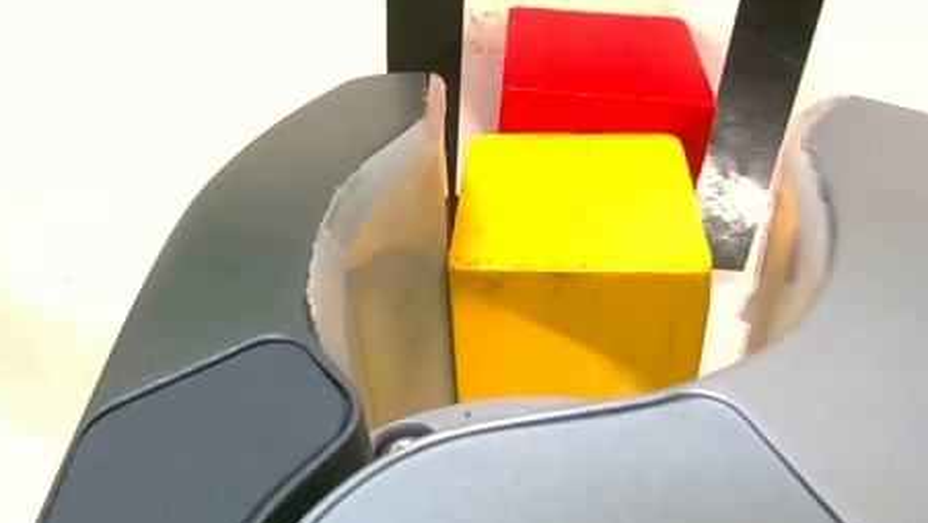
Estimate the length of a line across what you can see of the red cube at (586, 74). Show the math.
Real span ≈ 4.1 cm
Edge pixels: (505, 55), (715, 105)
Span in the image = sqrt((715 - 505)^2 + (105 - 55)^2) = 216 px
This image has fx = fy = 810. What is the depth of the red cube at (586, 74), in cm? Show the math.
Distance from the camera = focal length * real span / span in the image = 810 * 4.1 / 216 = 15.4 cm
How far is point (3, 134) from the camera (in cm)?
21.5
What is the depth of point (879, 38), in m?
0.17
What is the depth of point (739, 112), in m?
0.18
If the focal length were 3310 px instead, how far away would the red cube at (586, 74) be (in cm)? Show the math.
Distance from the camera = focal length * real span / span in the image = 3310 * 4.1 / 216 = 62.8 cm
